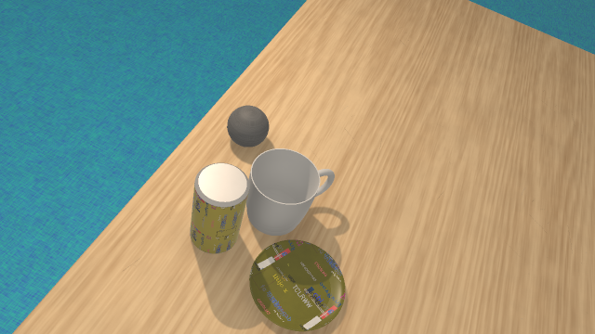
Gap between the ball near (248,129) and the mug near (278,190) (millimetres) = 66 mm
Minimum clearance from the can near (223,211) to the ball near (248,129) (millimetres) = 120 mm
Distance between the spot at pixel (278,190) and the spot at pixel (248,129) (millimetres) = 104 mm
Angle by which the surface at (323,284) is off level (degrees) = 0 degrees
